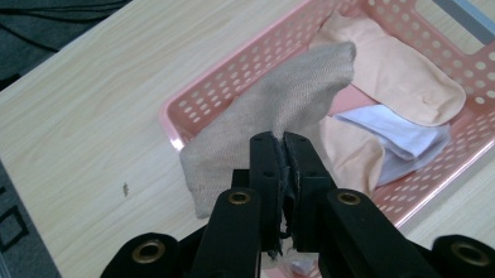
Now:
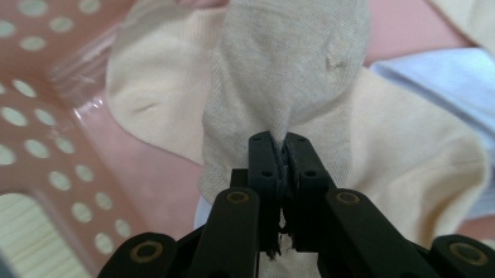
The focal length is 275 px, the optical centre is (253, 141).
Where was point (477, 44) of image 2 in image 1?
[380, 103]
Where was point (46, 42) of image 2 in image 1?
[200, 117]
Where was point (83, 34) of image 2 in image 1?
[211, 113]
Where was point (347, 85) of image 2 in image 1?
[322, 124]
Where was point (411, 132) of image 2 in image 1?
[350, 139]
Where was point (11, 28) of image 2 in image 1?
[195, 113]
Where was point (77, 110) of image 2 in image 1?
[206, 145]
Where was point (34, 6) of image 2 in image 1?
[203, 105]
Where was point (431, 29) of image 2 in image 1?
[359, 98]
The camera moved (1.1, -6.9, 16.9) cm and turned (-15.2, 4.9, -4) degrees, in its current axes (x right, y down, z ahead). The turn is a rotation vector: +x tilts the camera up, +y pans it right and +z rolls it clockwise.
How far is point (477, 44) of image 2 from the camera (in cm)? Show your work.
In image 1: (380, 103)
Lens distortion: small
With the camera's turn undone = (380, 103) rotated by (15.2, -4.9, 4) degrees = (365, 36)
Shift in x = 365 − 477 = -112 px
Pixels from centre = 365 − 253 = 112 px
Depth = (focal length × move right − pixels from centre × move ahead) / shift = (275 × 1.1 − 112 × 16.9) / (-112) = (302.5 − 1892.8) / (-112) = -1590.3 / (-112) = 14.2 cm
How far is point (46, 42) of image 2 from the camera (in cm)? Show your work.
In image 1: (200, 117)
Lens distortion: small
With the camera's turn undone = (200, 117) rotated by (15.2, -4.9, 4) degrees = (175, 34)
Shift in x = 175 − 46 = 129 px
Pixels from centre = 175 − 253 = -78 px
Depth = (focal length × move right − pixels from centre × move ahead) / shift = (275 × 1.1 − (-78) × 16.9) / 129 = (302.5 − (-1318.2)) / 129 = 1620.7 / 129 = 12.6 cm
